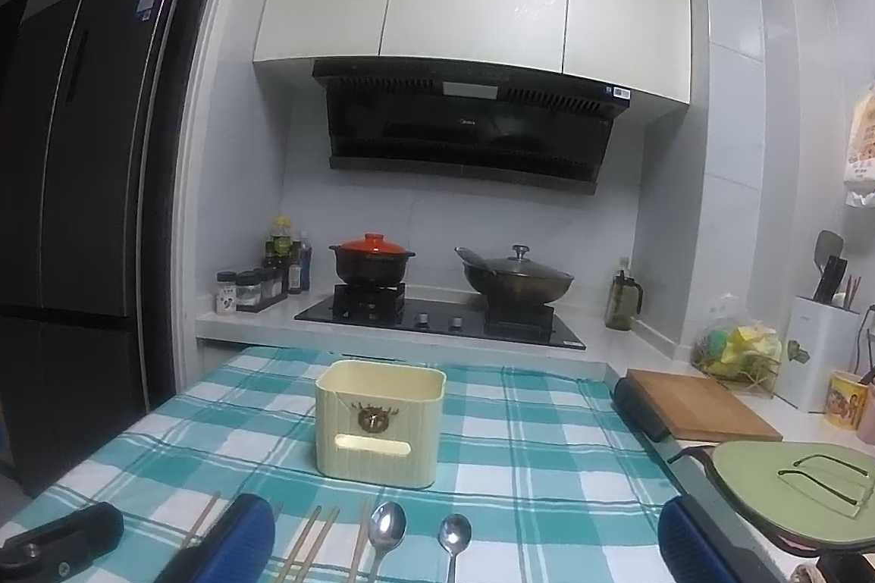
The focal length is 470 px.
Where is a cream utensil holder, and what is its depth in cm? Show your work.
Position in the image: (377, 414)
Endpoints: (316, 416), (439, 429)
Span in the image = √((439 - 316)² + (429 - 416)²) = 124 px
True span ≈ 15.4 cm
Distance from the camera = focal length · true span / span in the image = 470 · 15.4 / 124 = 58.4 cm
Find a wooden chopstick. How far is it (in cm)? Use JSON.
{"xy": [302, 575], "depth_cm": 39.6}
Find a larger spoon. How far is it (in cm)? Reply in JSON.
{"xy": [386, 527], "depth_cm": 47.3}
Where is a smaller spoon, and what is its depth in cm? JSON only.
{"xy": [453, 530], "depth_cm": 48.2}
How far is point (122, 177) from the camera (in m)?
0.879
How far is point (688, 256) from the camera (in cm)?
110.2
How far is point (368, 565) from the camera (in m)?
0.430
